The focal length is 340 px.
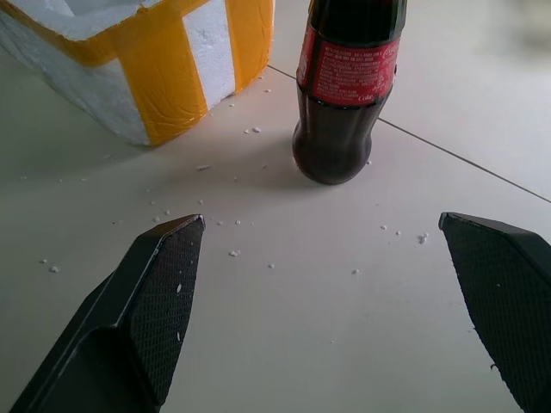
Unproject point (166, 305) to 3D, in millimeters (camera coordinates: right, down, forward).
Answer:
(-22, 21, 72)

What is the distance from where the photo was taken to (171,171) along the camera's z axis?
0.827 feet

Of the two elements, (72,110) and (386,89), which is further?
(72,110)

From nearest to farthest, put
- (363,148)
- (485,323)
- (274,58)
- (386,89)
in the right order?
(485,323) < (386,89) < (363,148) < (274,58)

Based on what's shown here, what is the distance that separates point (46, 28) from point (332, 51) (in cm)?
15.4

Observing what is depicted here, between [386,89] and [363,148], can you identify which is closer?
[386,89]

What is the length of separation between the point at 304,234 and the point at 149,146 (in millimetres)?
140

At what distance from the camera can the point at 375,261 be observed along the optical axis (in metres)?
0.21

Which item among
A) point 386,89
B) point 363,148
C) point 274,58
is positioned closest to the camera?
point 386,89

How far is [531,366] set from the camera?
2.57 inches

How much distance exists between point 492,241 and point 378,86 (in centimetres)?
12.9

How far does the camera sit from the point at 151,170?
25.3cm

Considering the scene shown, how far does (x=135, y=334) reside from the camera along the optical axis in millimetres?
60

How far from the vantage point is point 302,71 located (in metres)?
0.19

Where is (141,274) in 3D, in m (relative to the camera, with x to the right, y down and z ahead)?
(-0.025, 0.013, 0.066)

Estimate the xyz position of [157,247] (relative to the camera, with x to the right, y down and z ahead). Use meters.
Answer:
(-0.025, 0.009, 0.074)

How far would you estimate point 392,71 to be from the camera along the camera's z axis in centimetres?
18.7

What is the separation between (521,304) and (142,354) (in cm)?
7.5

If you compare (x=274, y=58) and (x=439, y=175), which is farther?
(x=274, y=58)

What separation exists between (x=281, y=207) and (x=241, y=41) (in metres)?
0.14

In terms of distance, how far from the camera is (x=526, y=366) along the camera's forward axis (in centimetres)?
6.6

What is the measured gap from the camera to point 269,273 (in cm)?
20.9

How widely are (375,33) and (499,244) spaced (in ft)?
0.41
